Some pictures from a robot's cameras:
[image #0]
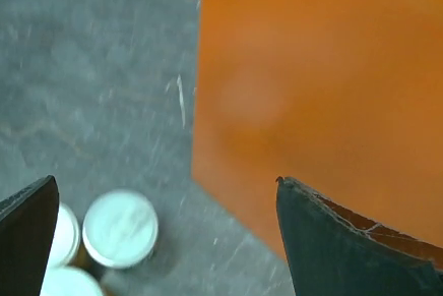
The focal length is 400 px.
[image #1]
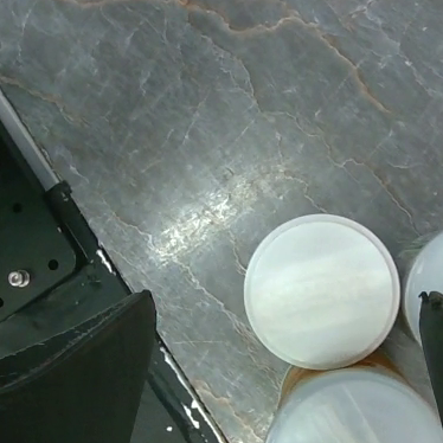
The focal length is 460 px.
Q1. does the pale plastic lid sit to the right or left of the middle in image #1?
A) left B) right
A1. B

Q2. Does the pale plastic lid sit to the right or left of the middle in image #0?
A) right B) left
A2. B

